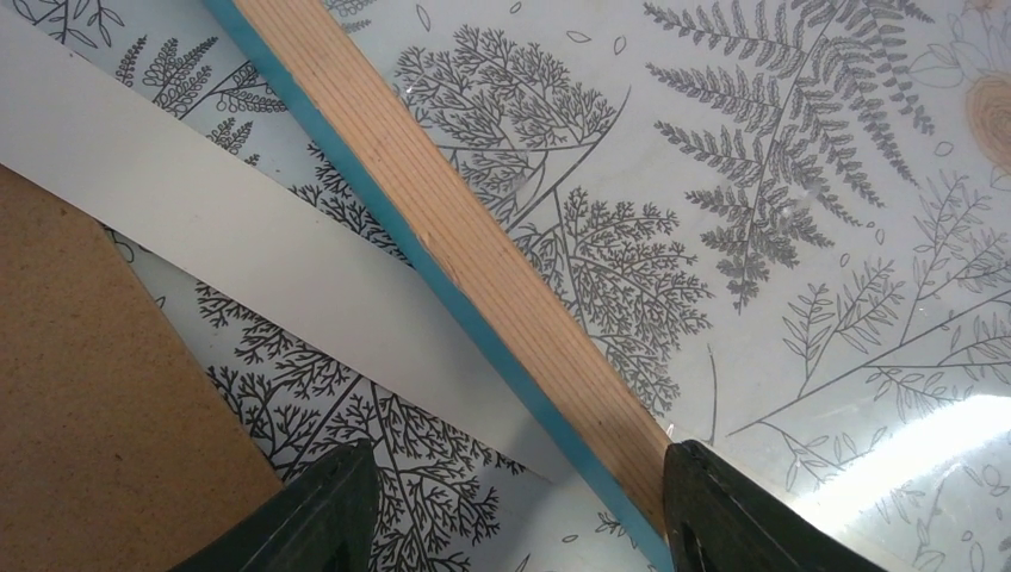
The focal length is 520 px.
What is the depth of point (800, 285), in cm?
14.1
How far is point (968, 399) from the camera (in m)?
0.15
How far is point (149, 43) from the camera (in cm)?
11.1
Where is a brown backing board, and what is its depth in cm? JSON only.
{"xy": [469, 244], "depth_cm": 10.8}
